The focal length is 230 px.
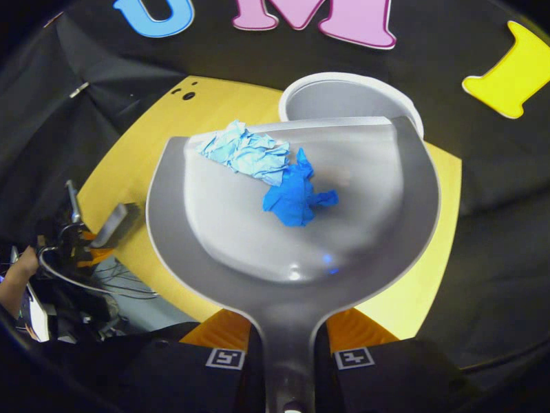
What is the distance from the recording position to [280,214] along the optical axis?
0.15 metres

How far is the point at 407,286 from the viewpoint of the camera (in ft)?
0.90

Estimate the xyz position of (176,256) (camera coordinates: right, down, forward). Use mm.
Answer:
(-61, 35, 123)

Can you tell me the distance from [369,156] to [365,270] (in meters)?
0.09

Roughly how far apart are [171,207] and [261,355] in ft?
0.41

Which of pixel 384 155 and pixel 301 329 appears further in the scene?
pixel 384 155

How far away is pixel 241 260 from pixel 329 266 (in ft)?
0.19

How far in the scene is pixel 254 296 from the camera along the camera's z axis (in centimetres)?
11.8

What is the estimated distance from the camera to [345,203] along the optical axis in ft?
0.47

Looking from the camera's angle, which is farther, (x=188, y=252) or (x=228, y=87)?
(x=228, y=87)

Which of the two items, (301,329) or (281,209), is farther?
(281,209)

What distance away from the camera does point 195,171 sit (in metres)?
0.17

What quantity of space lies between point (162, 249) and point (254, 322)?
0.233 ft

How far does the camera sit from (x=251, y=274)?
13.7cm

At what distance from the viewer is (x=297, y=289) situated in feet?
0.41

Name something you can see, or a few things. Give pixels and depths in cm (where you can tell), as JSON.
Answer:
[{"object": "dustpan", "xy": [228, 248], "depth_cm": 14.7}, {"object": "garbage bin", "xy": [345, 93]}]

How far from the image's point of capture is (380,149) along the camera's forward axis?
0.476 ft

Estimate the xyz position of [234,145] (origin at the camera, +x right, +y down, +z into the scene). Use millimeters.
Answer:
(-32, -54, 166)
